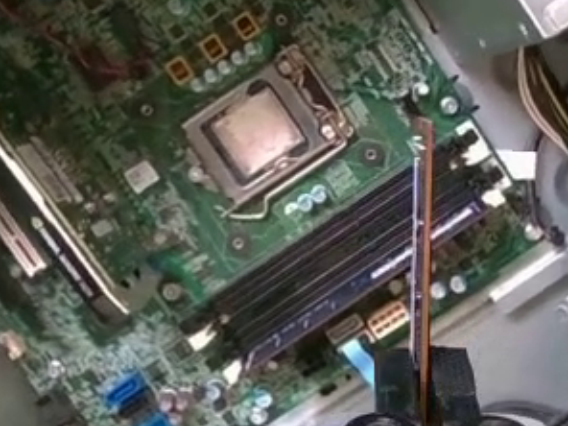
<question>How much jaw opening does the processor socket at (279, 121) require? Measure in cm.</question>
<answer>About 6.7 cm</answer>
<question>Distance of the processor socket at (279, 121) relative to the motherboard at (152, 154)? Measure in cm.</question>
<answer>About 6.2 cm</answer>
